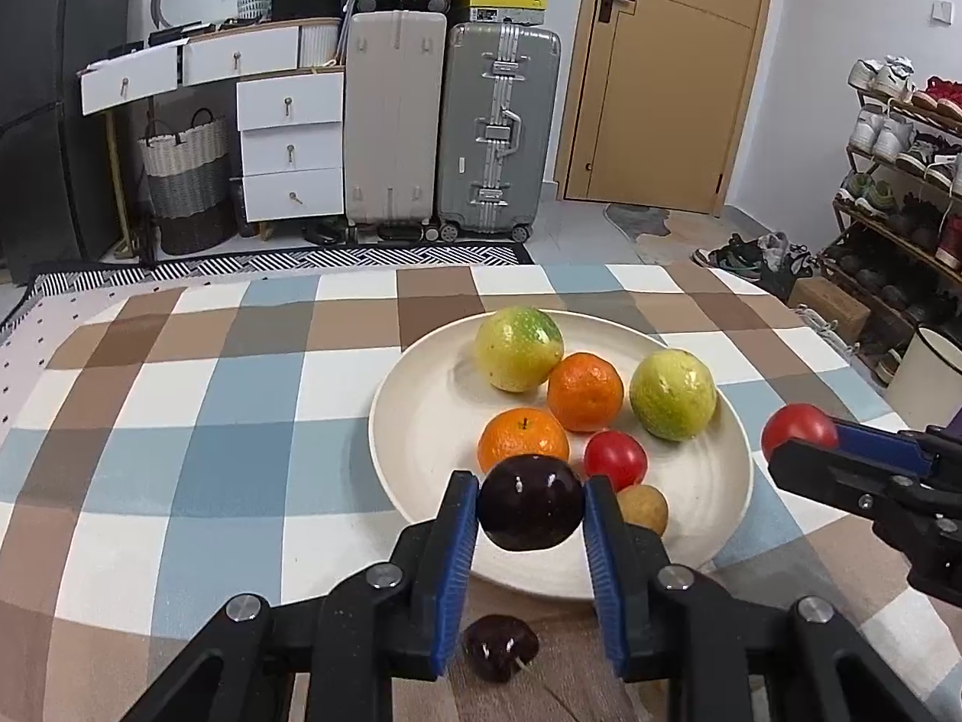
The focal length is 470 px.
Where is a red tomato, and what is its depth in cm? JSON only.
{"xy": [617, 456], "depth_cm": 26.4}
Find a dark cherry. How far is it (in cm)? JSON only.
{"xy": [532, 501], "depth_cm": 12.8}
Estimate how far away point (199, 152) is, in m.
1.392
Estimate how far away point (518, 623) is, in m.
0.189
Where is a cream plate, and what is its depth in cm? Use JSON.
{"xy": [434, 404], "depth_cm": 31.8}
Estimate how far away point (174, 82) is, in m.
1.127
